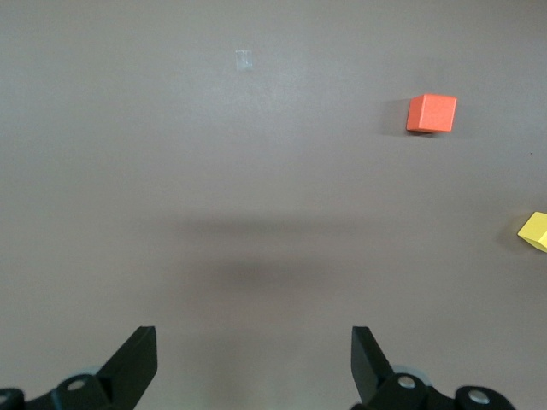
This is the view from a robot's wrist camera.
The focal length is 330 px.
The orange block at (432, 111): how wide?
Something like 0.063 m.
